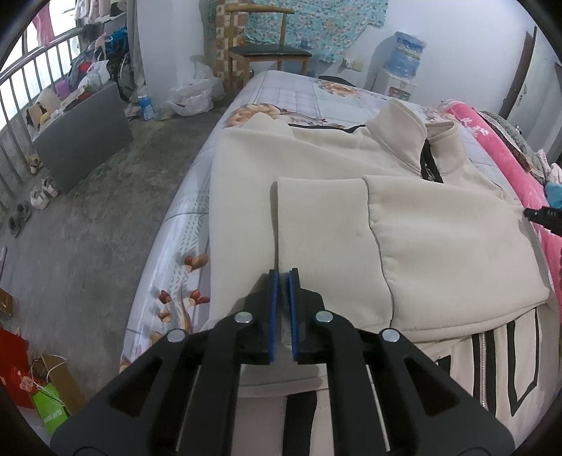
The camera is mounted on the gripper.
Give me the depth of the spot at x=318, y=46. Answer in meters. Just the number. 1.235
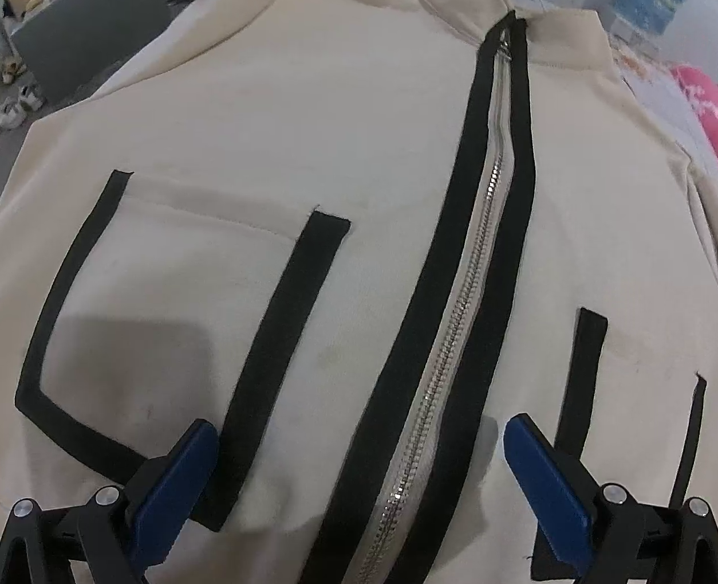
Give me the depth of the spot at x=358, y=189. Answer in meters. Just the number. 0.149
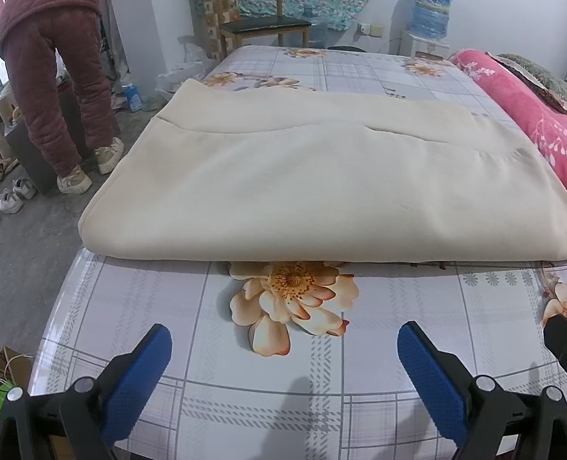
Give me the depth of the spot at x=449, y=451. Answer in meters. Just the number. 0.115
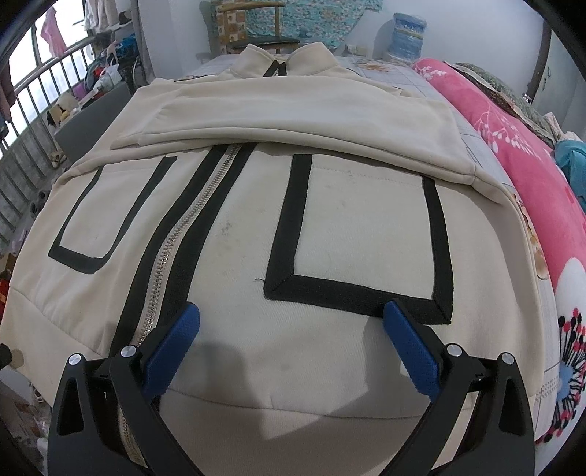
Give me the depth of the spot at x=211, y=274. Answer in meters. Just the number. 0.119
